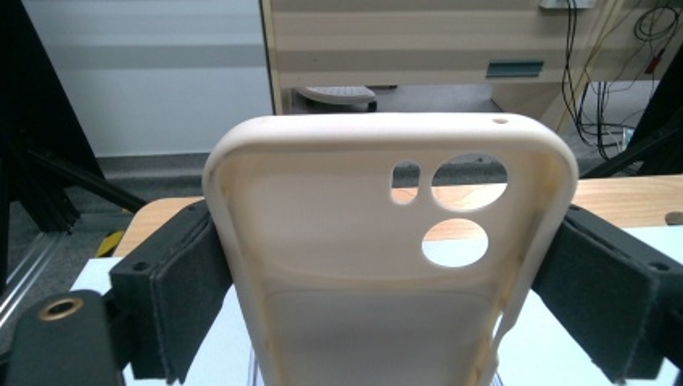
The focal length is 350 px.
What depth does the camera see the surface at (281,52) at? Answer in m. Use a full sentence. The range from the camera to the surface at (281,52) is 1.207 meters.
Of the surface at (633,108) and the surface at (24,225), which has the smaller depth? Use a full sentence. Out of the surface at (633,108) and the surface at (24,225), closest to the camera is the surface at (24,225).
how far away is the surface at (500,279) from the camera in this shot
Answer in m. Use a full sentence. The camera sees the surface at (500,279) at a depth of 0.091 meters.
For my depth test, please say which of the surface at (326,164) and the surface at (18,182) is the farther object. Use a full sentence. Between the surface at (326,164) and the surface at (18,182), the object deeper in the scene is the surface at (18,182).
Distance of the surface at (171,248) from the lens? Answer in m. Use a full sentence. The surface at (171,248) lies at roughly 0.070 meters from the camera.
Quick check: how far is the surface at (24,225) from the surface at (281,52)? Answer in m. Use a full sentence. The distance separating the surface at (24,225) and the surface at (281,52) is roughly 1.094 meters.
